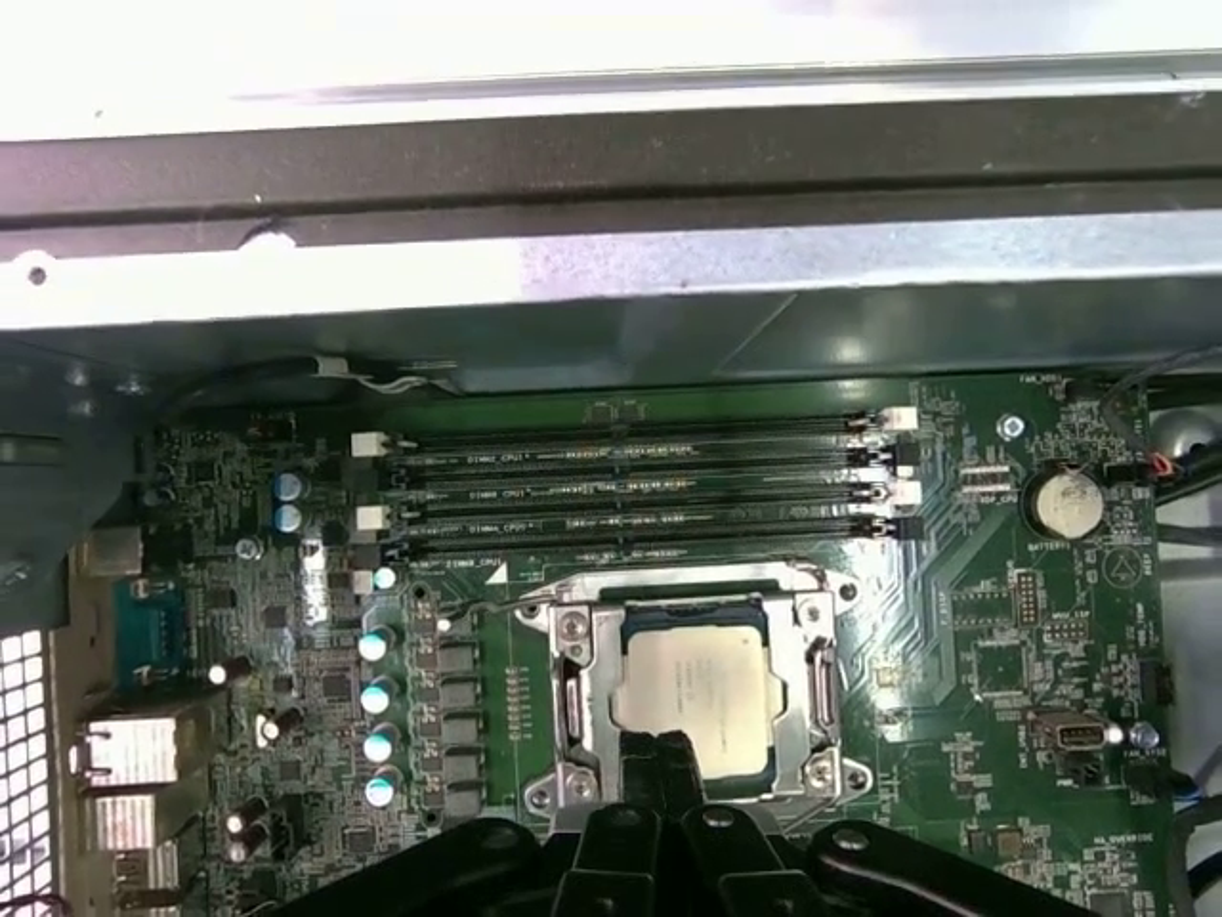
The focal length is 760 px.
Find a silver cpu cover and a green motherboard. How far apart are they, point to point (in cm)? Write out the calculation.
Silver cpu cover: pixel (718, 650), depth ≈ 21.4 cm
Green motherboard: pixel (978, 511), depth ≈ 22.5 cm
Offset in the image plane ≈ 8.9 cm
Depth offset = 22.5 − 21.4 = 1.1 cm
Total distance = √(offset in the image plane² + depth offset²) = √(8.9² + 1.1²) = 9.0 cm
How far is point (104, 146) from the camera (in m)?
0.07
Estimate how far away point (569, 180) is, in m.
0.07
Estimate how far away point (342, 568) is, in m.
0.22
